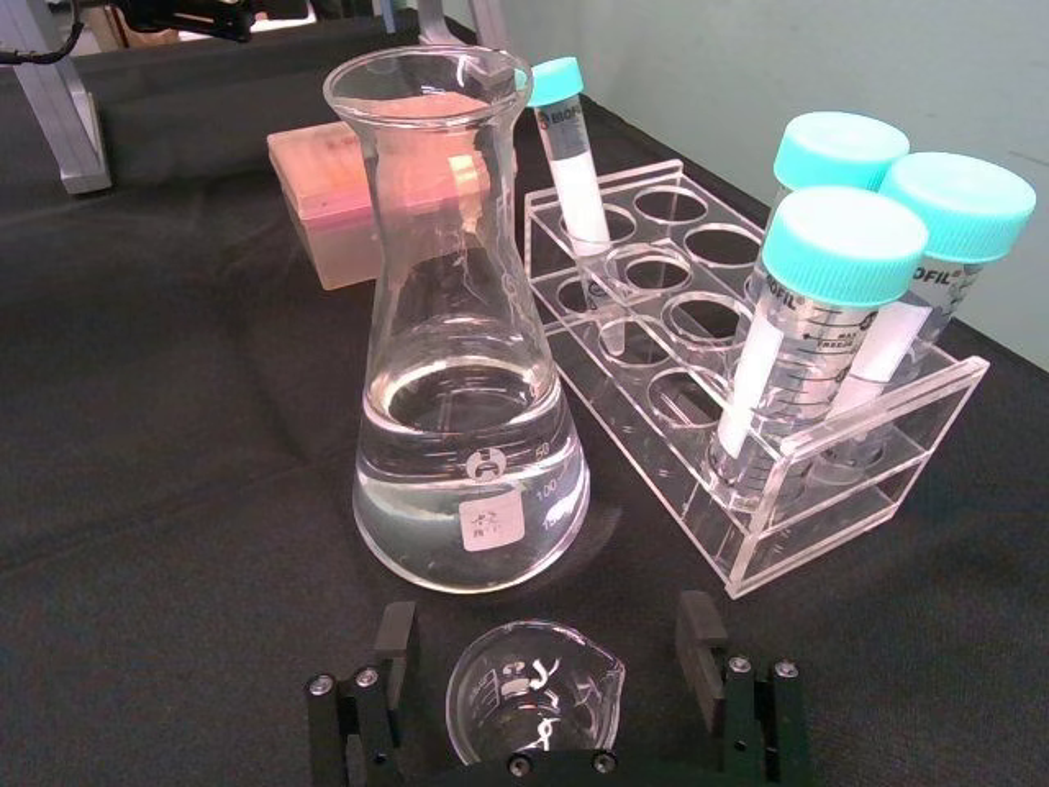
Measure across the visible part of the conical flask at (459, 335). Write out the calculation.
True span ≈ 15.7 cm
Edges: (440, 47), (477, 590)
Span in pixels = sqrt((477 - 440)^2 + (590 - 47)^2) = 544 px
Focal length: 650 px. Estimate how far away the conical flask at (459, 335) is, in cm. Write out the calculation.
Distance from the camera = focal length * true span / span in pixels = 650 * 15.7 / 544 = 18.8 cm
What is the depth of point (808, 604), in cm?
21.4
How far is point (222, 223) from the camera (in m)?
0.39
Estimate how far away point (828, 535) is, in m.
0.22
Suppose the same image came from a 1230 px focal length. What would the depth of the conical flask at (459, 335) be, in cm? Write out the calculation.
Distance from the camera = focal length * true span / span in pixels = 1230 * 15.7 / 544 = 35.5 cm
